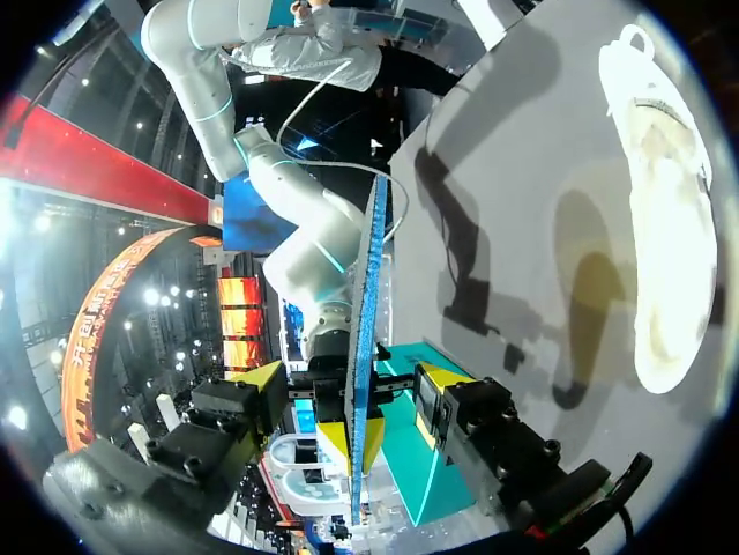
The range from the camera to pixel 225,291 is 651.8 centimeters.
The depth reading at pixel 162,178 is 340.6 centimeters.
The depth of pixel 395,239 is 86.7 centimeters.
